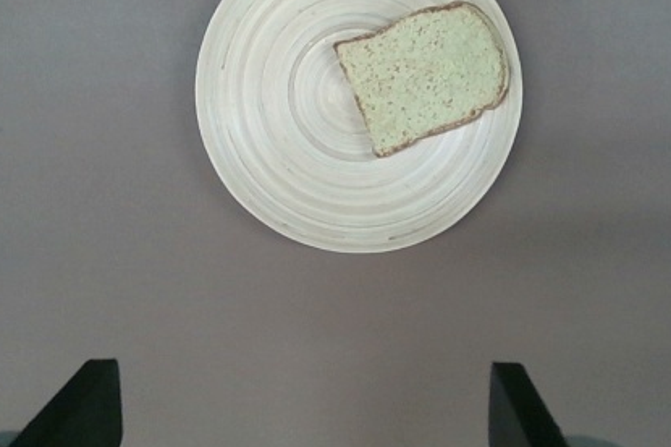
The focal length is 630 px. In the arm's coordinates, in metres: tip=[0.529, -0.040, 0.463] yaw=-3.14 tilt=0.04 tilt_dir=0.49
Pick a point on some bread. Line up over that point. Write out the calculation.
Bread: pixel (424, 75)
Spot straight below the gripper: (350, 177)
Error right in the picture ≈ 0.070 m
Error up in the picture ≈ 0.096 m
Picture right, in the arm's axes = (cos(yaw), sin(yaw)) = (cos(-3.14), sin(-3.14)) = (-1.000, -0.002)
Picture up, in the arm's axes = (-sin(yaw), cos(yaw)) = (0.002, -1.000)
Move = error right * picture right + error up * picture up = 0.070 * (-1.000, -0.002) + 0.096 * (0.002, -1.000) = (-0.070, -0.096) m
New position = tip + move = (0.529, -0.040) + (-0.070, -0.096) = (0.459, -0.136) m
Length of the move = sqrt((-0.070)^2 + (-0.096)^2) = 0.119 m
Lined up before moving (within 0.02 m)? 0.119 >= 0.02, so no
